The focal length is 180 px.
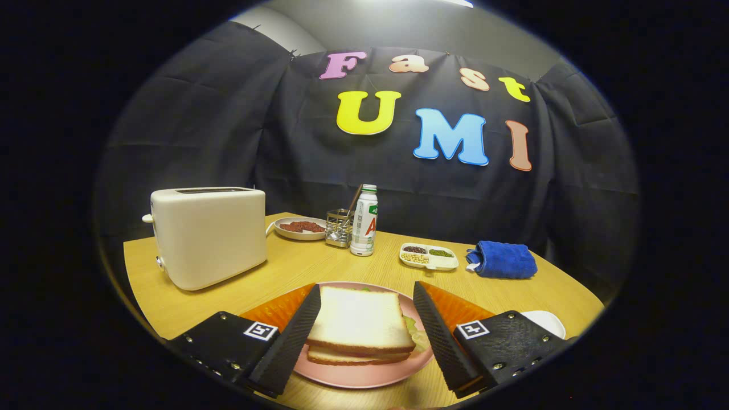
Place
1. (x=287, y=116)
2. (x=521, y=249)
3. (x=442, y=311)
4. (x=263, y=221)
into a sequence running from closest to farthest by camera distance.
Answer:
(x=442, y=311) → (x=263, y=221) → (x=521, y=249) → (x=287, y=116)

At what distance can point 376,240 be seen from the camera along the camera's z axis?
1.906 ft

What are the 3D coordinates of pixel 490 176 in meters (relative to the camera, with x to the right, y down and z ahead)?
(0.520, -0.153, 0.657)

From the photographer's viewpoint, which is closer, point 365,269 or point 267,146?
point 365,269

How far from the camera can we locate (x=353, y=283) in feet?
0.877

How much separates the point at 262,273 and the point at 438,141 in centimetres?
78.4

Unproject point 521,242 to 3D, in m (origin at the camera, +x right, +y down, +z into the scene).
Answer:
(0.744, 0.198, 0.647)

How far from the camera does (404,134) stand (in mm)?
711

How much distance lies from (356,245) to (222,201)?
31.6 cm

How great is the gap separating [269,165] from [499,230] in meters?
1.185

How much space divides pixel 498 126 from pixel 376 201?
751 mm

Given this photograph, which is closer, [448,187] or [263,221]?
[263,221]

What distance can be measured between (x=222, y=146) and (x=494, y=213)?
1273mm

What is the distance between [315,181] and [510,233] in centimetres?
95.4

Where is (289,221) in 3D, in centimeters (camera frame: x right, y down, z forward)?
(-27.3, 5.8, 58.3)

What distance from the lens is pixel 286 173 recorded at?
82.5 cm

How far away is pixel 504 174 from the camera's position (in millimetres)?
641

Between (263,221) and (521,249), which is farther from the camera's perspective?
(521,249)

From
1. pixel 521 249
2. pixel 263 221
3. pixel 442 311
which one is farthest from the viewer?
pixel 521 249

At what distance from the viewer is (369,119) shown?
2.396 ft

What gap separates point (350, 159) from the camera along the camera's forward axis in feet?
2.502

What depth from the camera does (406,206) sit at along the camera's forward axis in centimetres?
73.8

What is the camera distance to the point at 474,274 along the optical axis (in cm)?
36.6
